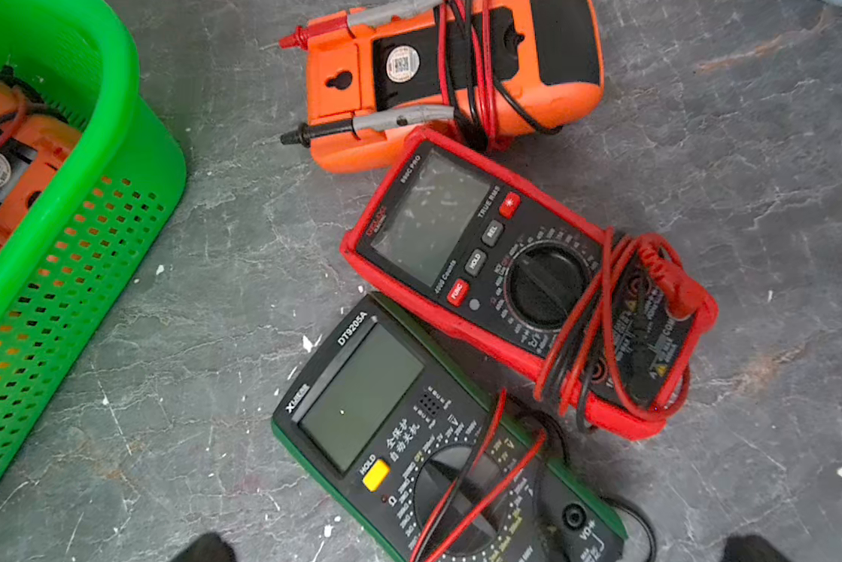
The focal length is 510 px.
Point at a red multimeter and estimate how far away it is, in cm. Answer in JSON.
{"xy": [561, 295], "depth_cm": 22.3}
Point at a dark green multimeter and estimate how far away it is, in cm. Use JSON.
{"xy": [381, 418], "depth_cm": 24.8}
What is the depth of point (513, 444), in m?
0.233
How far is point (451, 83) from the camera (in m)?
0.272
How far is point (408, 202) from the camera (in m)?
0.254
